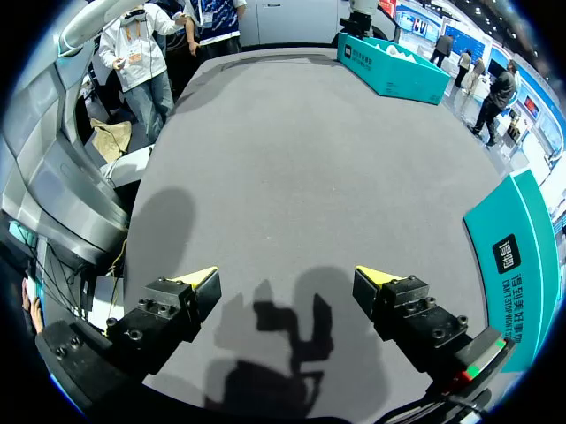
Between the spot at (x=445, y=241) and the spot at (x=196, y=338), which is at greater depth? Tell me briefly.
The spot at (x=445, y=241) is more distant.
Can you estimate how far the spot at (x=196, y=338) is from the spot at (x=339, y=85) (cm)? Tell me briefly.
Straight line: 66.1 cm.
Depth comparison between the spot at (x=339, y=85) and the spot at (x=381, y=261): which is farther? Tell me briefly.
The spot at (x=339, y=85) is deeper.
depth from camera for the spot at (x=321, y=280)
(Unit: cm) Tell me briefly.
Around 21.1 cm.
From where this photo was taken, how far away is the spot at (x=316, y=124) (cm)? Tell me briefly.
Close to 35.9 cm.
